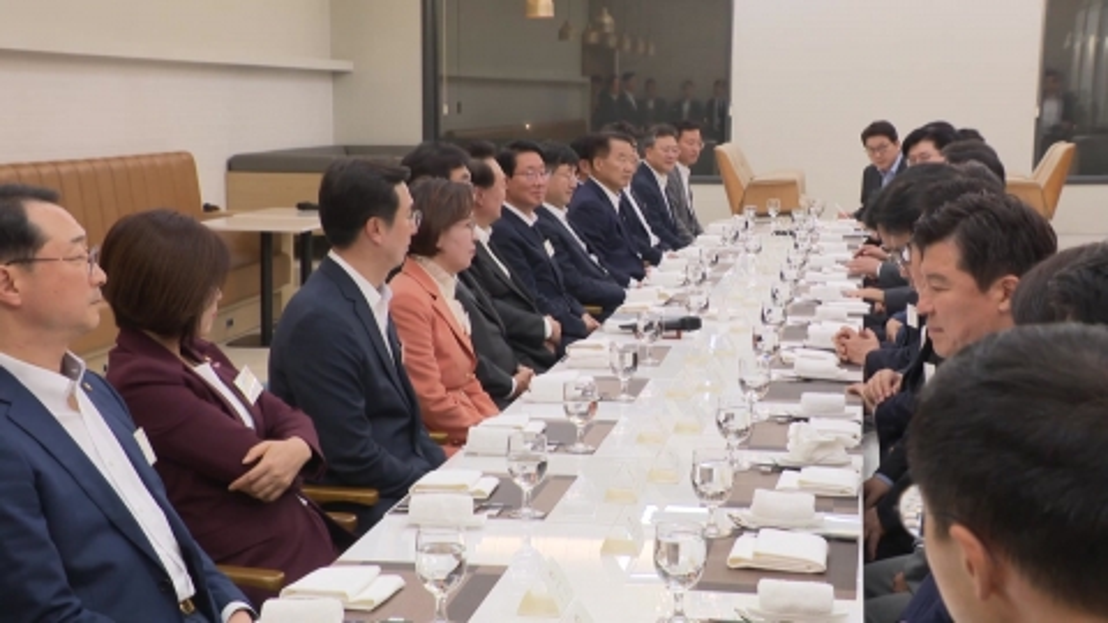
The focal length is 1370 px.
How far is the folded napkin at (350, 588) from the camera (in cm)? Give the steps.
Endpoints: (283, 588), (400, 588)
True size ≈ 19.1 cm
Size in pixels = 400 − 283 = 117 px
Distance = focal length × true size ÷ size in pixels = 1370 × 19.1 ÷ 117 = 223.6 cm
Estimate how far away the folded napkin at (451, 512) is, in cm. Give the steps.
Endpoints: (408, 515), (486, 516)
True size ≈ 14.9 cm
Size in pixels = √((486 − 408)² + (516 − 515)²) = 78 px
Distance = focal length × true size ÷ size in pixels = 1370 × 14.9 ÷ 78 = 261.7 cm
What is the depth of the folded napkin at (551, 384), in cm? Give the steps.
Endpoints: (522, 397), (580, 373)
True size ≈ 17.3 cm
Size in pixels = √((580 − 522)² + (397 − 373)²) = 63 px
Distance = focal length × true size ÷ size in pixels = 1370 × 17.3 ÷ 63 = 376.2 cm
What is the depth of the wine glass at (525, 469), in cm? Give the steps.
Endpoints: (527, 430), (527, 519)
True size ≈ 16.7 cm
Size in pixels = 519 − 430 = 89 px
Distance = focal length × true size ÷ size in pixels = 1370 × 16.7 ÷ 89 = 257.1 cm
